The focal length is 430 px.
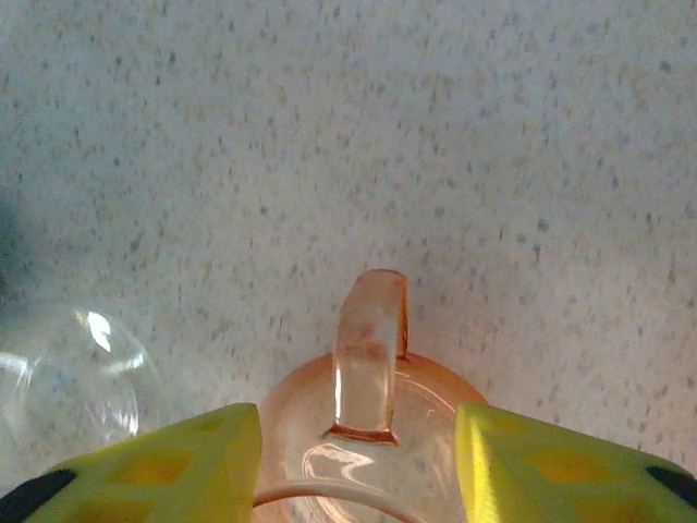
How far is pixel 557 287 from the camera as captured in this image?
0.519 feet

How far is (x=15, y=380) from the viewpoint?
201mm

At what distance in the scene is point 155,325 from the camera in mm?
188

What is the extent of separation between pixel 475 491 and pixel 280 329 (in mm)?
113

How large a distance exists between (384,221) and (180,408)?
0.395 ft

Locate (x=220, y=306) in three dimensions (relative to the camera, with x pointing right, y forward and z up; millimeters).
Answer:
(-55, 182, -17)

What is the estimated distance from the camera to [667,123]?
0.495 feet

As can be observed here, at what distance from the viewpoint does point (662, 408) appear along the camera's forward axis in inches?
5.99

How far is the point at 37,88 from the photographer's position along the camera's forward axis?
7.79 inches

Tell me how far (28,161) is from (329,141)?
0.146 m

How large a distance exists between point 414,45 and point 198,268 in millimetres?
127

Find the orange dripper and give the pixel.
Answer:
(365,459)

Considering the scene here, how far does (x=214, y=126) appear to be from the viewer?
18.2cm

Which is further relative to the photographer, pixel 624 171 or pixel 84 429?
pixel 84 429

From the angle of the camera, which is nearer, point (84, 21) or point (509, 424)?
point (509, 424)

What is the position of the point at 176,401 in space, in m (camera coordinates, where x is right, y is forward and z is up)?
(-0.076, 0.186, -0.060)

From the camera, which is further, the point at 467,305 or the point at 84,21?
the point at 84,21

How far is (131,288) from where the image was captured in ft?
0.623
